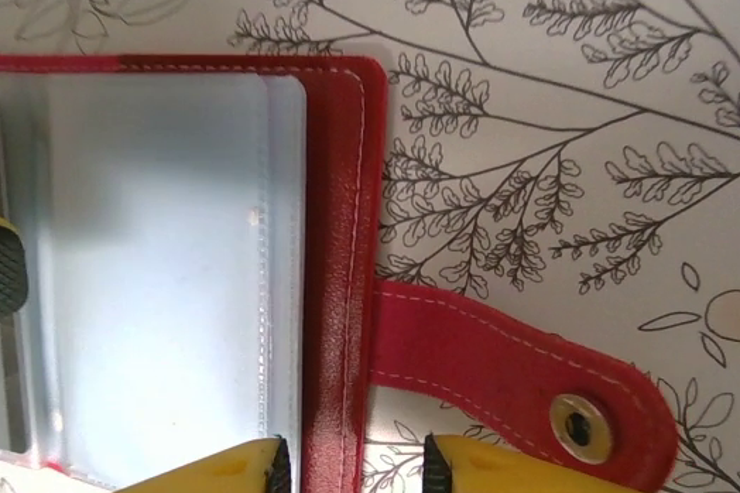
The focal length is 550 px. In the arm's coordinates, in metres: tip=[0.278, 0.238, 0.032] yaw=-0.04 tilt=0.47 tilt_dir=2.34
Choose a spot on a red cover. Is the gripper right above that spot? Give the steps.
Red cover: at (434, 342)
Spot straight below the gripper: (390, 415)
Gap right in the picture ≈ 0.008 m
Gap up in the picture ≈ 0.016 m
Picture right, in the arm's axes = (cos(yaw), sin(yaw)) = (cos(-0.04), sin(-0.04)) = (0.999, -0.040)
Picture up, in the arm's axes = (-sin(yaw), cos(yaw)) = (0.040, 0.999)
Move = gap right × picture right + gap up × picture up = 0.008 × (0.999, -0.040) + 0.016 × (0.040, 0.999) = (0.009, 0.016) m
Goal = tip + move = (0.278, 0.238) + (0.009, 0.016) = (0.287, 0.254) m
Length of the move = √(0.009² + 0.016²) = 0.018 m
Lined up (within 0.02 m)? 0.018 < 0.02, so yes
